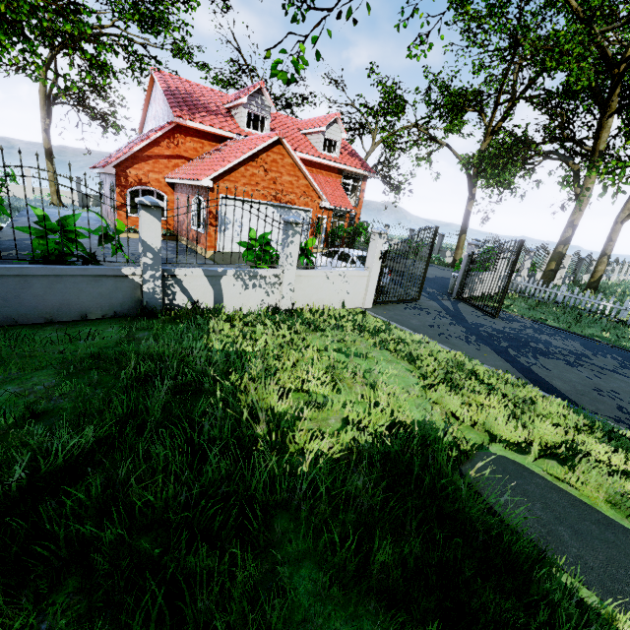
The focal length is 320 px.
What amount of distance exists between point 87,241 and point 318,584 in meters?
16.6

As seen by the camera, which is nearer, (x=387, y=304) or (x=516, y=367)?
(x=516, y=367)

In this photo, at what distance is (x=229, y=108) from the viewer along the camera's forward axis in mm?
20219

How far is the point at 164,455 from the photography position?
3119mm

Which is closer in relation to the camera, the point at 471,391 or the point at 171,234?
the point at 471,391

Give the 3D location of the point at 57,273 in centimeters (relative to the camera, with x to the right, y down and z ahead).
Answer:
(-454, -74, 556)

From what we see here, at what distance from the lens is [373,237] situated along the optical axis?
396 inches

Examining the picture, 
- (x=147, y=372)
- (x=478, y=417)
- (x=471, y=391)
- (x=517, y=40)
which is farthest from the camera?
(x=517, y=40)

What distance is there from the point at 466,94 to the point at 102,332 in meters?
28.4

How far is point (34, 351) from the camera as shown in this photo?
4.08m

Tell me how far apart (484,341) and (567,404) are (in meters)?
3.20

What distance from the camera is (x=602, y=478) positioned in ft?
12.7

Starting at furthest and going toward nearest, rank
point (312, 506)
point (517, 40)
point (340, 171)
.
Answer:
point (340, 171), point (517, 40), point (312, 506)

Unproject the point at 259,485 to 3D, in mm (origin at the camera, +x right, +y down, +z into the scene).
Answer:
(-481, 1478, 2727)

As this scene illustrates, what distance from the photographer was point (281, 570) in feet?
7.69

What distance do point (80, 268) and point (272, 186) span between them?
1124cm

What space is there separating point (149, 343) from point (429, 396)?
4.69m

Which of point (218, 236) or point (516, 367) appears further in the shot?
point (218, 236)

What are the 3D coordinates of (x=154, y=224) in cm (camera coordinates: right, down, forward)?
(-311, -174, 609)

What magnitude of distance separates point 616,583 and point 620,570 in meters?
0.20

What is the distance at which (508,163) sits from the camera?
57.5 feet

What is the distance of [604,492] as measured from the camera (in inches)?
149

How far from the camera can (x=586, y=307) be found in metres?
16.2
